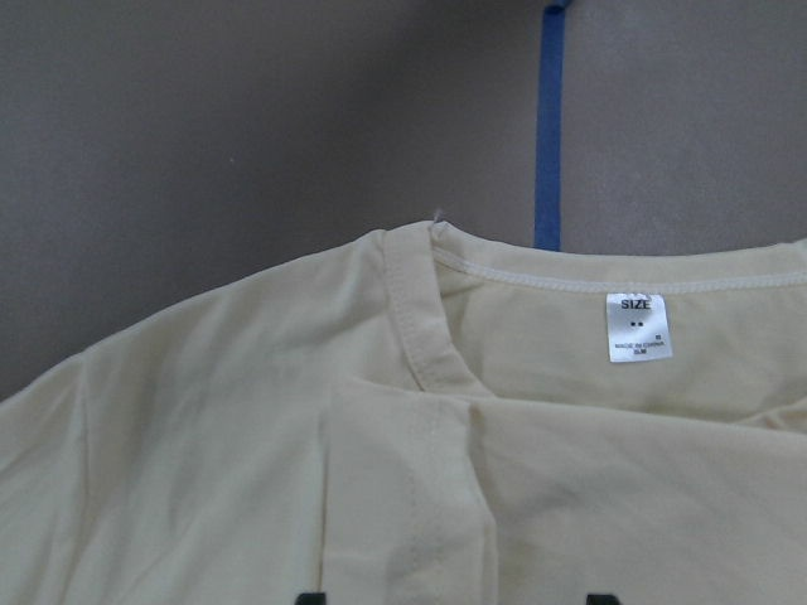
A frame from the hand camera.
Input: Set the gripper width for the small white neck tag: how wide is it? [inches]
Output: 0.8 inches
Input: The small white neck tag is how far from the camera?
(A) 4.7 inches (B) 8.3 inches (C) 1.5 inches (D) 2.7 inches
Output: B
